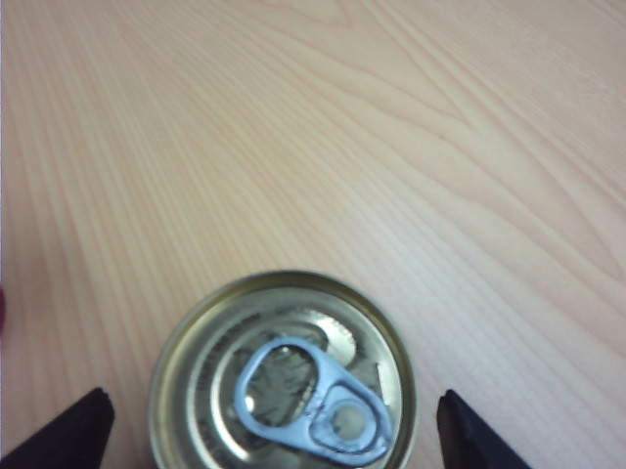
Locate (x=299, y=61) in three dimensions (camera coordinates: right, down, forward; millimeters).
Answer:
(-10, -90, 232)

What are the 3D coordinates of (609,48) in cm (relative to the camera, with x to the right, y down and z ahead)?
(16.7, -10.6, 25.4)

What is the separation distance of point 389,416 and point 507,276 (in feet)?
0.287

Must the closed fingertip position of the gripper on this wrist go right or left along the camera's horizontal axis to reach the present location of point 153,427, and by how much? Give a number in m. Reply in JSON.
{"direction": "left", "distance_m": 0.025}

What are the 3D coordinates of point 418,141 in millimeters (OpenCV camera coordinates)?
(45, -42, 202)

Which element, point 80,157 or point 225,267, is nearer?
point 225,267

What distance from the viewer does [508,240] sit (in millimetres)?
172

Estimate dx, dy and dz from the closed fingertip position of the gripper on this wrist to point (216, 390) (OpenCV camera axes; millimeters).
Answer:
(-14, -2, 3)

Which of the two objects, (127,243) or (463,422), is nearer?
(463,422)

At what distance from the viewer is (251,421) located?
0.093 meters

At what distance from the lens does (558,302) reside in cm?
15.8

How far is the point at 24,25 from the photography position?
0.238 meters

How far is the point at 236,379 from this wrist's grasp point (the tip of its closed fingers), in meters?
0.011

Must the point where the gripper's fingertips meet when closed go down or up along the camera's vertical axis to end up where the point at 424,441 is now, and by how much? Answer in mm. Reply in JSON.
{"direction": "down", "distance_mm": 23}

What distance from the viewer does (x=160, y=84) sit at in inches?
8.47

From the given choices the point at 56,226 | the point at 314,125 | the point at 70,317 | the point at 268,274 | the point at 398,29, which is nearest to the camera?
the point at 268,274

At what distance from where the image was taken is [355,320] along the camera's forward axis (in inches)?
4.31

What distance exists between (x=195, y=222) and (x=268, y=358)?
0.272 feet

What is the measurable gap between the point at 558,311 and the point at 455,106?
4.32 inches

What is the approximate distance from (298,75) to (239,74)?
3.0 centimetres

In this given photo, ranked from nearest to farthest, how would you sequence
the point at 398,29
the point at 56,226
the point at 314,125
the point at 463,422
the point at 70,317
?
the point at 463,422
the point at 70,317
the point at 56,226
the point at 314,125
the point at 398,29

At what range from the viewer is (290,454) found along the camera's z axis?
9.2 centimetres

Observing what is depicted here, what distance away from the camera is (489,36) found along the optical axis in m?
0.254

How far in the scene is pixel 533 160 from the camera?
198 millimetres

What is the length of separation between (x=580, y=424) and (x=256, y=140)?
0.519 feet
